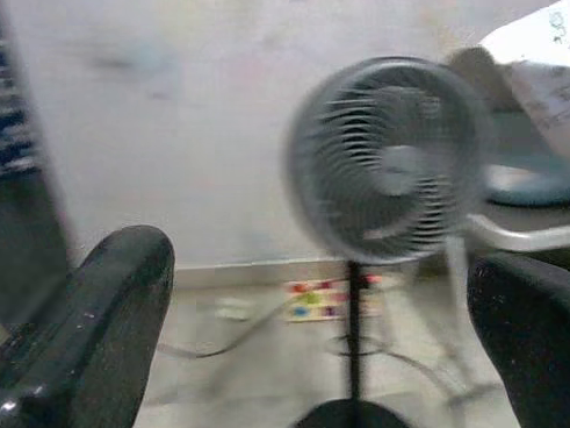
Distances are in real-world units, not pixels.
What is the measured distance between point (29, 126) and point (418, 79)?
2.913 ft

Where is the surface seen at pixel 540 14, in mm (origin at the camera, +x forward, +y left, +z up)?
(212, -115, 89)

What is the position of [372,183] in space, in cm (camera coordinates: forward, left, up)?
(59.2, -10.9, 3.8)

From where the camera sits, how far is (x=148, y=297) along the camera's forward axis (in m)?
0.084

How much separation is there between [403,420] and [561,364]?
3.314 ft

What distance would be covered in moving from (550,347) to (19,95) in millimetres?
1190

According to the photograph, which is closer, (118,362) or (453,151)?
(118,362)

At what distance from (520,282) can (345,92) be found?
0.503 m

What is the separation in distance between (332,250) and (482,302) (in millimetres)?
509

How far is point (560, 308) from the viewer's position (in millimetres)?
72

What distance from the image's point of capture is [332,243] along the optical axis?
1.963 feet

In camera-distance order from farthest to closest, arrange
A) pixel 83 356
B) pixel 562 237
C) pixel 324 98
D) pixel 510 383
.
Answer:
1. pixel 562 237
2. pixel 324 98
3. pixel 510 383
4. pixel 83 356

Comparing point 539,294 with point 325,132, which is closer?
point 539,294

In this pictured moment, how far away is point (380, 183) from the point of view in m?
0.589

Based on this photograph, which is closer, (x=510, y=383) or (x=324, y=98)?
(x=510, y=383)

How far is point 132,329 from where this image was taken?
7.6 centimetres

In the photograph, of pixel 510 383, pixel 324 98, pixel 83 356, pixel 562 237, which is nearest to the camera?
pixel 83 356

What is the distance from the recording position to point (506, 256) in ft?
0.311

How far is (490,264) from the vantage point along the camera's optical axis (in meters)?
0.095

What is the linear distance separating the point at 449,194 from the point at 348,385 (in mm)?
410

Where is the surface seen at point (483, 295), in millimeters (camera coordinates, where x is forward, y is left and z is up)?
(97, -41, -17)

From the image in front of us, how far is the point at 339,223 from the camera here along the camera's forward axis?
1.978 feet

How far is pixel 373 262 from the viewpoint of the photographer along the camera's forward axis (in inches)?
24.29
